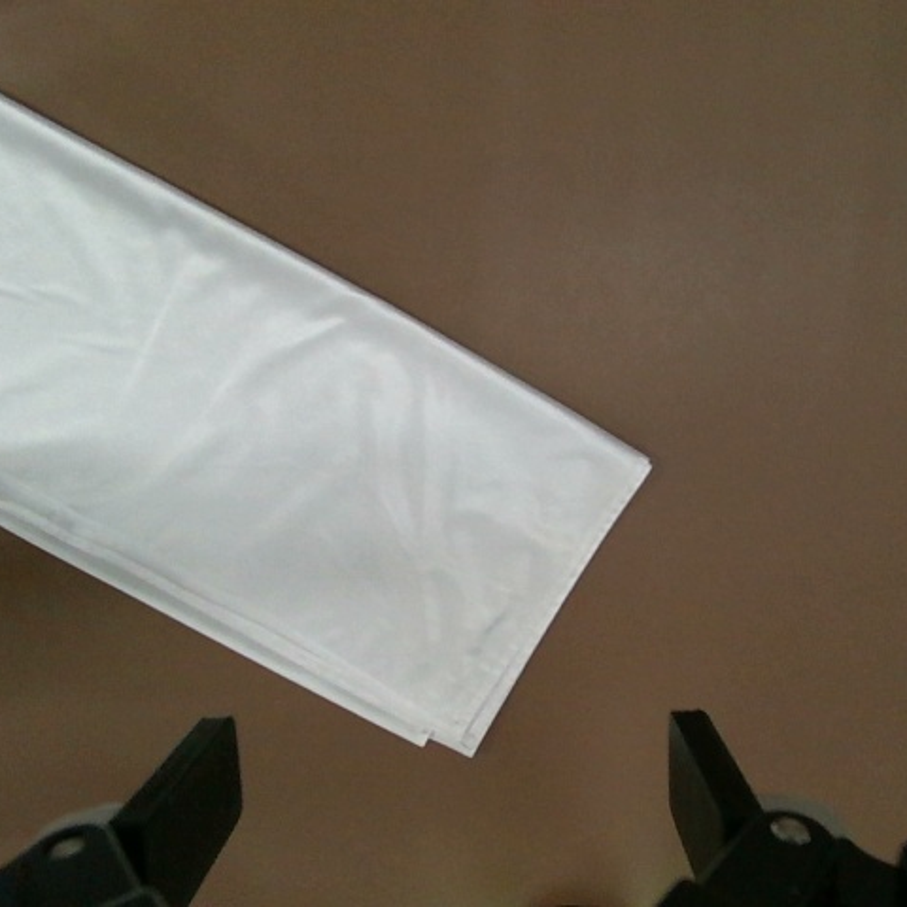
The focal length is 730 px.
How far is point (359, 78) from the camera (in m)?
0.631
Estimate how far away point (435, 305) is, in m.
0.656
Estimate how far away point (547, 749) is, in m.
0.714
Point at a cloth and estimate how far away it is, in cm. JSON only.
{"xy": [142, 386], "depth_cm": 67.2}
